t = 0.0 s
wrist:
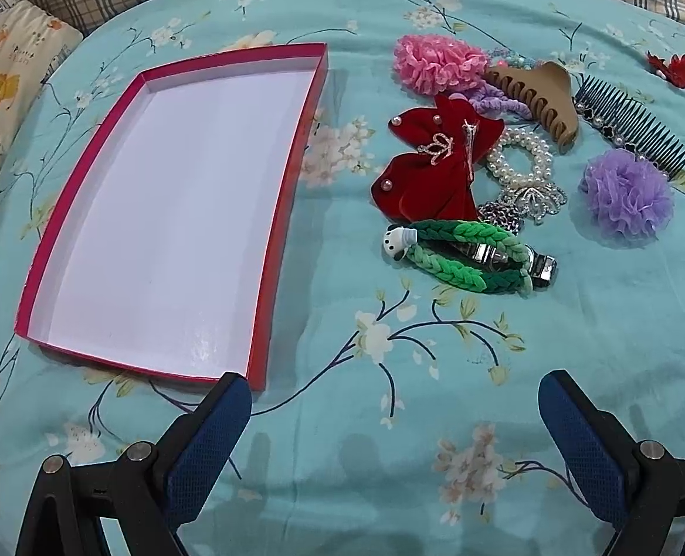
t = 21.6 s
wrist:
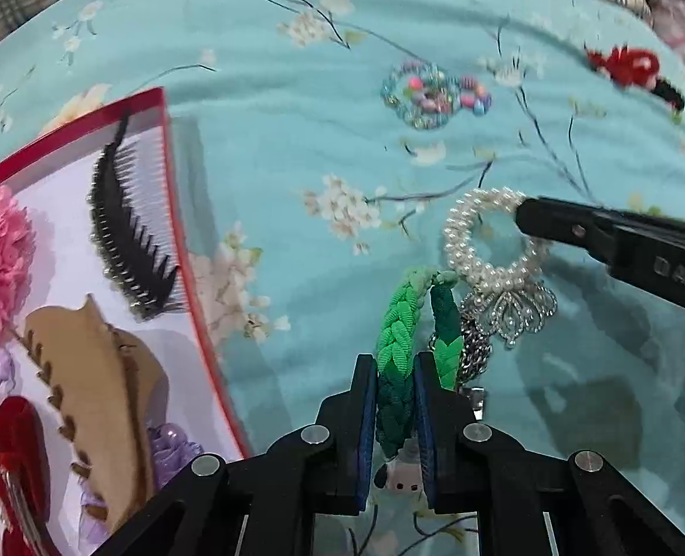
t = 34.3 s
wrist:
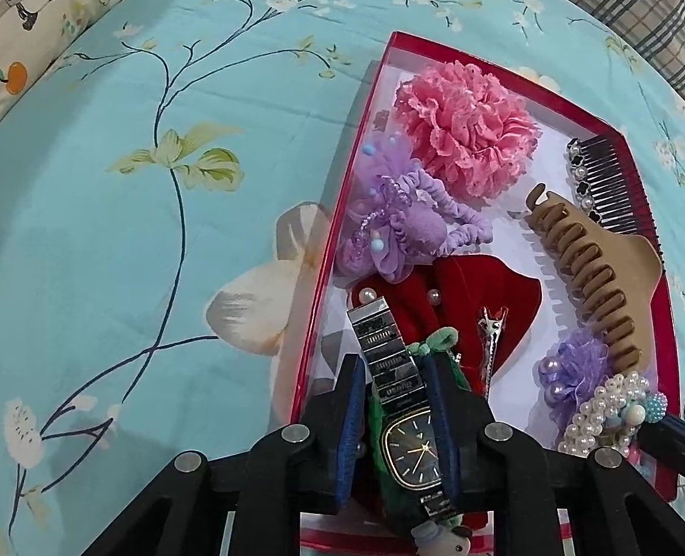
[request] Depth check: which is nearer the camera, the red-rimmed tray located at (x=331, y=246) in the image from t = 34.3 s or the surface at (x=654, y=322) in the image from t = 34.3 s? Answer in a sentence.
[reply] Comparing the red-rimmed tray located at (x=331, y=246) in the image from t = 34.3 s with the surface at (x=654, y=322) in the image from t = 34.3 s, the nearer to the camera is the red-rimmed tray located at (x=331, y=246) in the image from t = 34.3 s.
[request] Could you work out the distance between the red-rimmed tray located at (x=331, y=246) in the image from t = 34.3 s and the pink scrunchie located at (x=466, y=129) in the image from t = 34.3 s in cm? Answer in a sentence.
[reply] The red-rimmed tray located at (x=331, y=246) in the image from t = 34.3 s and the pink scrunchie located at (x=466, y=129) in the image from t = 34.3 s are 10.3 cm apart.
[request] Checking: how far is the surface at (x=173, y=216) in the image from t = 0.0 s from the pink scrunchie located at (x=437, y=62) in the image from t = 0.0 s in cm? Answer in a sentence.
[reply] The pink scrunchie located at (x=437, y=62) in the image from t = 0.0 s lies at a distance from the surface at (x=173, y=216) in the image from t = 0.0 s of about 21.7 cm.
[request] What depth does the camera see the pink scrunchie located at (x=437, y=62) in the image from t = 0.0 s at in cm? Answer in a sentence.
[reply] By my estimate, the pink scrunchie located at (x=437, y=62) in the image from t = 0.0 s is 22.8 cm from the camera.
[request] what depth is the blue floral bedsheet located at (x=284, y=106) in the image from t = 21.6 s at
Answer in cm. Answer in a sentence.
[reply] The blue floral bedsheet located at (x=284, y=106) in the image from t = 21.6 s sits 18.9 cm from the camera.
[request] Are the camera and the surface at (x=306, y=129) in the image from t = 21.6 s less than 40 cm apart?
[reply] yes
